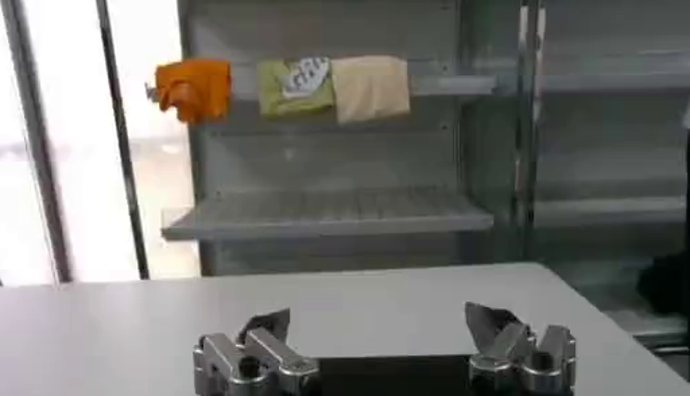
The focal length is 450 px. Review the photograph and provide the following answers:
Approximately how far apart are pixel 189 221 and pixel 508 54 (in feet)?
3.150

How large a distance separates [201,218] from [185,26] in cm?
66.9

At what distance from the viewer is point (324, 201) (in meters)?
1.443

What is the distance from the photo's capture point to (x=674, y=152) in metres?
1.537

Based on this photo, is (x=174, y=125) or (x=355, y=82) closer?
(x=355, y=82)

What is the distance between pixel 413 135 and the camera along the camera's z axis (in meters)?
1.538

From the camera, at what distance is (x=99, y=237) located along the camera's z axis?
189.0 cm

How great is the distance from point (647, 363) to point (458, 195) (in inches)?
41.69

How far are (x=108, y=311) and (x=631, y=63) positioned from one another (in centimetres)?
169.5

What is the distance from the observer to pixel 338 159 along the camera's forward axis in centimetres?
156.1

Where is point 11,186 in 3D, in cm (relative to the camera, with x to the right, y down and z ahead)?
(-136.3, -4.4, 189.6)

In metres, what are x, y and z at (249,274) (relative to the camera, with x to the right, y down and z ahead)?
(-0.338, 0.274, 1.607)

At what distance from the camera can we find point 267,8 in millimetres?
1508

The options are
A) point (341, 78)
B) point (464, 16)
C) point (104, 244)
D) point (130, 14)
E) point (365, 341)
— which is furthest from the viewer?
point (104, 244)

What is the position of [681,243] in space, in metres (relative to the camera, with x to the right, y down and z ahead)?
(1.228, 0.163, 1.542)

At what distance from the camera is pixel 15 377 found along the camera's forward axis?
17.53 inches

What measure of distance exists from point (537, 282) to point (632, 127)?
1.239 meters

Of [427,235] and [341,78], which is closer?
[341,78]

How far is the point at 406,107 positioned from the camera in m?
1.153

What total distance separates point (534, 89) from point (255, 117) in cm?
89.7

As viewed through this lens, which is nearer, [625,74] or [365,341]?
[365,341]

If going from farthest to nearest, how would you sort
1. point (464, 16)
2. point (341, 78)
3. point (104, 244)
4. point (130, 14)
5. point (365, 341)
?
1. point (104, 244)
2. point (130, 14)
3. point (464, 16)
4. point (341, 78)
5. point (365, 341)

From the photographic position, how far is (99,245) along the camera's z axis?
1897 millimetres
